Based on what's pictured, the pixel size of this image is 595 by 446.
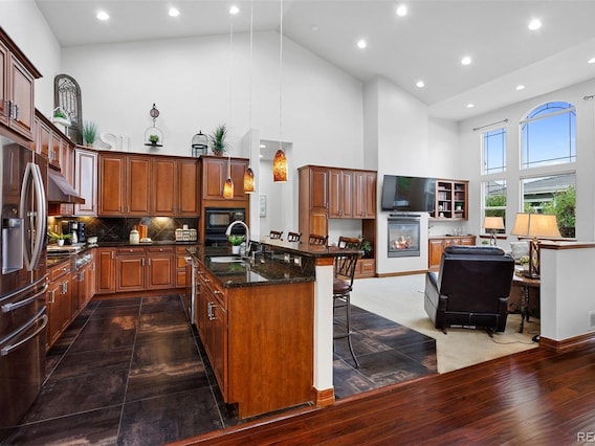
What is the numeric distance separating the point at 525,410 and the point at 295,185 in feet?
19.7

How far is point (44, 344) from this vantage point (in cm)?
266

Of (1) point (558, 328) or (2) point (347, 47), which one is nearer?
(1) point (558, 328)

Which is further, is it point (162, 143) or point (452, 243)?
point (452, 243)

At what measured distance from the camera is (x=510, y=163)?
828 centimetres

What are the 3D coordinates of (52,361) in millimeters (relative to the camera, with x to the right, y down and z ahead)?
(-2262, 1286, 3134)

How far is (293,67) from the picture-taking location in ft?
24.3

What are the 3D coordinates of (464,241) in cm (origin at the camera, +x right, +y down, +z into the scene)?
(471, 51, 905)

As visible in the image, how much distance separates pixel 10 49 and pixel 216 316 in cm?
250

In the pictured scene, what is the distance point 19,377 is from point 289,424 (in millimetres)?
1762

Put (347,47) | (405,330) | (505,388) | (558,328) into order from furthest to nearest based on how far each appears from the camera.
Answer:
(347,47)
(405,330)
(558,328)
(505,388)

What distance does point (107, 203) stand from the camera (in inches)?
226

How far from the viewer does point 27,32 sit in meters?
4.36

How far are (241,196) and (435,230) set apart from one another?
6006 mm

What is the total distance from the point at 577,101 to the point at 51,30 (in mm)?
10063

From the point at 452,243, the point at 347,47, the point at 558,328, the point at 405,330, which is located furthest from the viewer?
the point at 452,243

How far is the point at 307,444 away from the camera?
6.32 feet

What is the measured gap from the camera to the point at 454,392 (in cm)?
247

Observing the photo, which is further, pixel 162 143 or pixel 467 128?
pixel 467 128

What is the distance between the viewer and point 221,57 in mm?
6761

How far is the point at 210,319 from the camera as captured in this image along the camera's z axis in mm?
2756

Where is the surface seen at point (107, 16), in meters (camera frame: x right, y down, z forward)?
(-2.99, -3.27, 5.30)

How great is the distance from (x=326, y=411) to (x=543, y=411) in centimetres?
149
